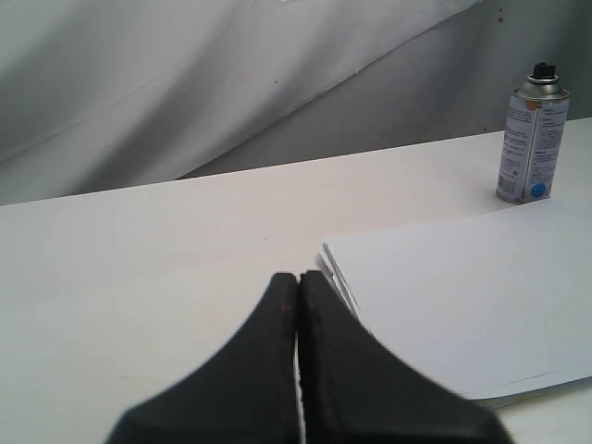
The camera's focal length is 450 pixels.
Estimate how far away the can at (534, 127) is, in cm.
51.1
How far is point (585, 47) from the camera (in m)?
1.092
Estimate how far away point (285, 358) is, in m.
0.076
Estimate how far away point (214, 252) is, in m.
0.511
